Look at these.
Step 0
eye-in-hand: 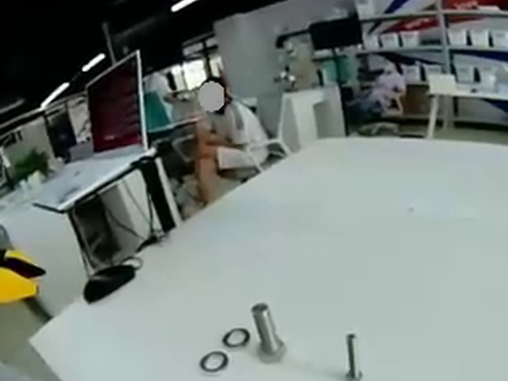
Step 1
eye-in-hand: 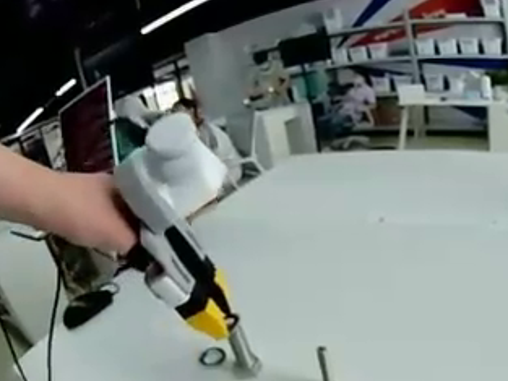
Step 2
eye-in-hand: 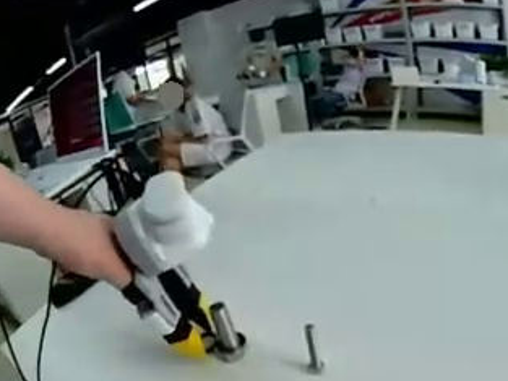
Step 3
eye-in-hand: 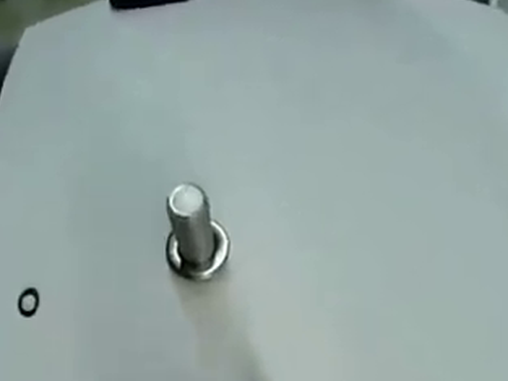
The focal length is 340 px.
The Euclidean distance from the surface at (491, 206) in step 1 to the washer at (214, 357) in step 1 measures 0.612m.
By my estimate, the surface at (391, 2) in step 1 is 4.746m from the camera.
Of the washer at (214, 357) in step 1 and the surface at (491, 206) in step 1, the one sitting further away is the surface at (491, 206) in step 1.
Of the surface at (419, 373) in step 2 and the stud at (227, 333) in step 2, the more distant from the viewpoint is the stud at (227, 333) in step 2.
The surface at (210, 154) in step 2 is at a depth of 2.652m.
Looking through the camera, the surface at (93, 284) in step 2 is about 0.585m away.
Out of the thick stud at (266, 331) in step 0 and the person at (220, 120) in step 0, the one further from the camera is the person.
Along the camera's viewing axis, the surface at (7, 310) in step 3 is 0.177m out.
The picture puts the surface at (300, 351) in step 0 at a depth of 0.348m.
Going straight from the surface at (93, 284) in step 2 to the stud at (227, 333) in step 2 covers 0.374m.
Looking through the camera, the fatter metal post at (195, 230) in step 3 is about 0.160m away.
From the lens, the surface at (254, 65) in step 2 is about 5.079m away.
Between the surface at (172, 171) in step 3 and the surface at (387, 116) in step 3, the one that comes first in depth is the surface at (172, 171) in step 3.
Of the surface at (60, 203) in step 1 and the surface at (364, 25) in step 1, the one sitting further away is the surface at (364, 25) in step 1.
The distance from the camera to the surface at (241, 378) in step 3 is 0.167m.
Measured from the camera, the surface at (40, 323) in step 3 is 0.175m away.
